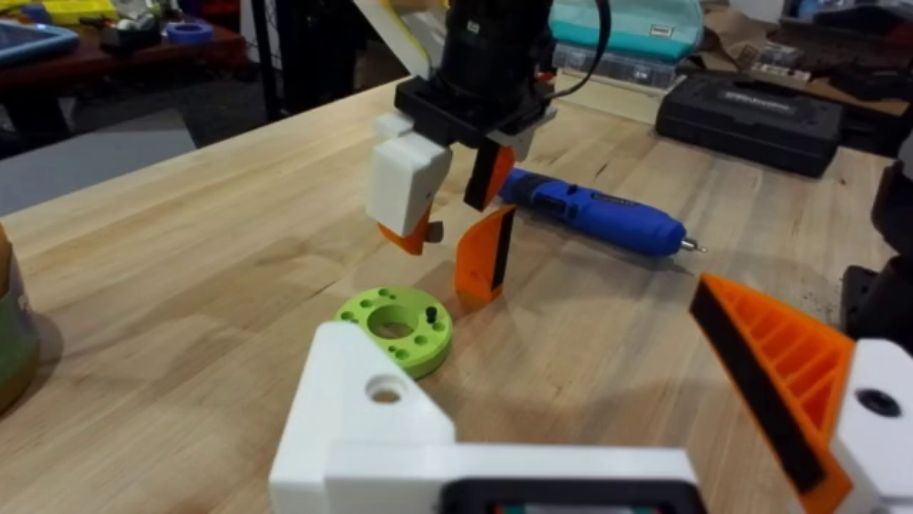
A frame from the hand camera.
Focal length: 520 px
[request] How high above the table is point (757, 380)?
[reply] 21.3 cm
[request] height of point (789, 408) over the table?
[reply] 21.7 cm
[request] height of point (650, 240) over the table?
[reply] 2.5 cm
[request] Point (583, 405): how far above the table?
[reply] 0.0 cm
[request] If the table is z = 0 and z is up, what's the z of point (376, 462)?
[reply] 22.7 cm
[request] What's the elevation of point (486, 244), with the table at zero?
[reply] 5.6 cm
